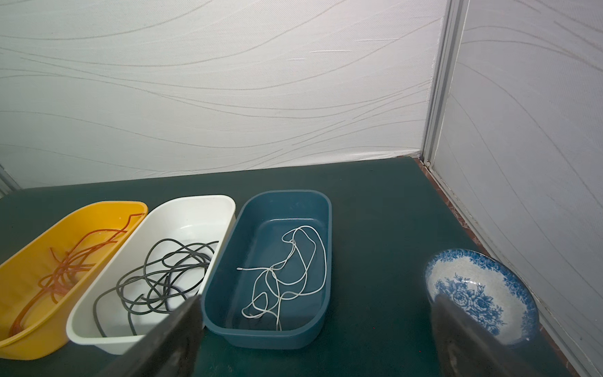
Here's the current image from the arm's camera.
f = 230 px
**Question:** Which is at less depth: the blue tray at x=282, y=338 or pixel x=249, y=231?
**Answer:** the blue tray at x=282, y=338

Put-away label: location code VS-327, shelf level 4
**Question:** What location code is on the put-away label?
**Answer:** VS-327

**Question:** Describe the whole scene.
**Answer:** Three plastic containers, yellow, white and blue, stand side by side on a dark green surface, each holding cord: orange-red in the yellow one, dark in the white one and white in the blue one. A white bowl with a blue floral pattern sits on the right. Creased white sheeting forms the walls behind and to the right, and dark gripper parts are blurred at the bottom of the view.

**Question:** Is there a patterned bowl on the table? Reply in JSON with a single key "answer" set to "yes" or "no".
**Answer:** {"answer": "yes"}

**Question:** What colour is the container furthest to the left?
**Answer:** Yellow

